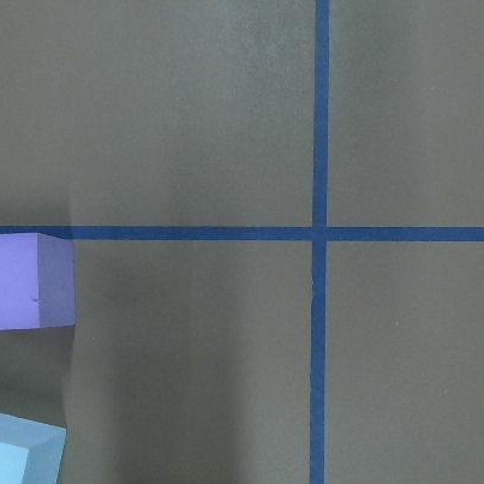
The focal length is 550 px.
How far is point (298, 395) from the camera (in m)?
0.388
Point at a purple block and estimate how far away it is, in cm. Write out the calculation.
Position in the image: (9, 281)
Edge pixels: (7, 235), (11, 328)
Size in pixels = √((11 − 7)² + (328 − 235)²) = 93 px
Physical size ≈ 5.9 cm
Depth = focal length × physical size / size in pixels = 550 × 5.9 / 93 = 34.9 cm
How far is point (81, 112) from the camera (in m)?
0.411
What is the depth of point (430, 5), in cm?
39.8
